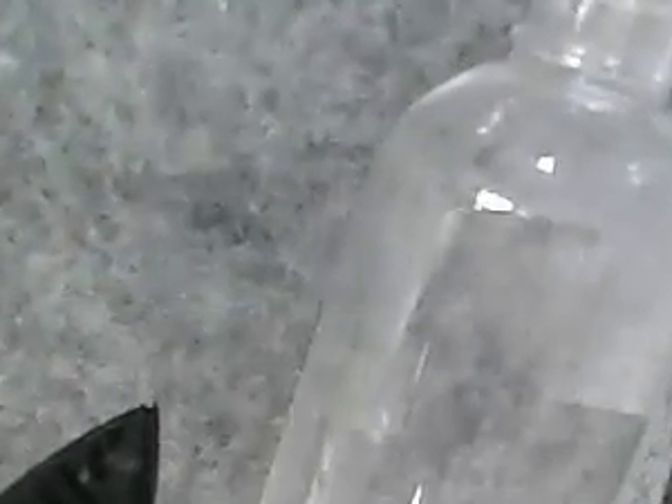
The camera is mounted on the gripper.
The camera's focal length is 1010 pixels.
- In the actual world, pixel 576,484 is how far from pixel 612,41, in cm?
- Just about 6.4 centimetres.
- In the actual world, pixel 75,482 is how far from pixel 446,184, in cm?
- Just about 6.2 centimetres.
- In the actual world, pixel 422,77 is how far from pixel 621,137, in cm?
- Just about 2.9 centimetres.
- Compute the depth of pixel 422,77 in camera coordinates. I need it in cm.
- That's 13.3 centimetres.
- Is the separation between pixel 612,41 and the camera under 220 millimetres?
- Yes
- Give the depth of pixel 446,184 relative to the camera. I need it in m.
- I'd say 0.136 metres.
